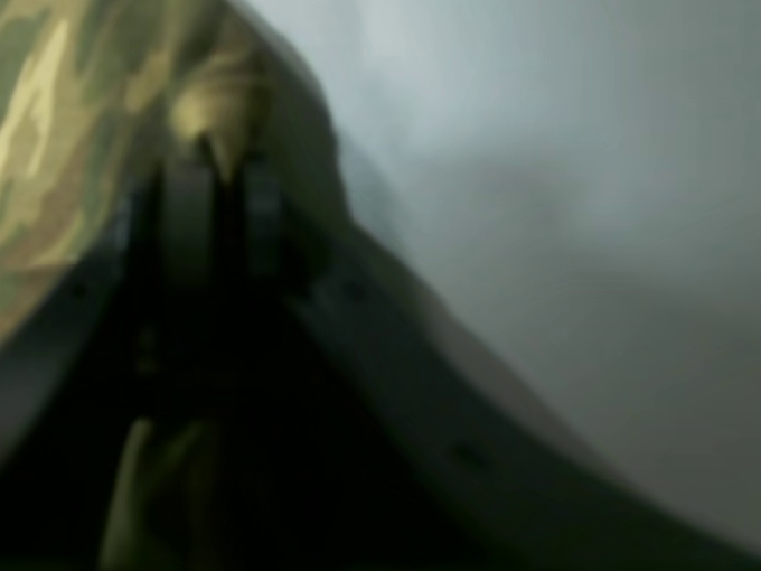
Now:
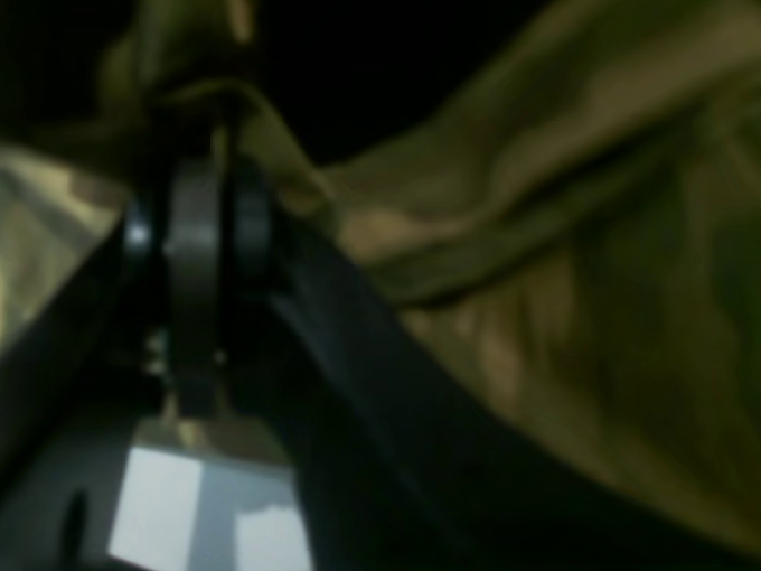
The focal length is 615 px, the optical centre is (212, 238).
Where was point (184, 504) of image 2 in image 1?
out of view
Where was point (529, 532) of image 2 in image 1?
on the gripper
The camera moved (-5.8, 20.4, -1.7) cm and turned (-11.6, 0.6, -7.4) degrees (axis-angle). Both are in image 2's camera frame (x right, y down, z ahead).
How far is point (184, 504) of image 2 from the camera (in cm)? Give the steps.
In image 1: out of view, so can't triangulate
Depth ≈ 17.6 cm
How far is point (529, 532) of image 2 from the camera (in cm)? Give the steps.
In image 1: it moves with the camera, so can't triangulate
Depth ≈ 4.9 cm
